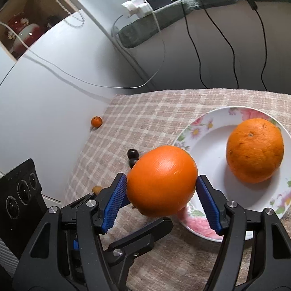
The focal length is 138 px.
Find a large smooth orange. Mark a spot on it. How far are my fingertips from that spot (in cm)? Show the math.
Where the fingertips would meet: pixel (161, 179), depth: about 12.9 cm
Large smooth orange: pixel (162, 180), depth: about 10.0 cm
Ahead = object depth - fingertip depth = 10.0 - 12.9 = -2.9 cm
Right of the fingertips: about 0.0 cm
Down from the fingertips: about -0.7 cm
Total distance = sqrt(ahead^2 + right^2 + down^2) = sqrt((-2.9)^2 + 0.0^2 + (-0.7)^2) = 3.0 cm
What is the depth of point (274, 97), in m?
0.178
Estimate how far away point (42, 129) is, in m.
0.311
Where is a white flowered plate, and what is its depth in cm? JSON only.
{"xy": [206, 143], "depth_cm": 19.6}
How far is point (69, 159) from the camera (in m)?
0.400
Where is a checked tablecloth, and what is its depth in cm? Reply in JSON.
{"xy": [150, 107], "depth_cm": 33.2}
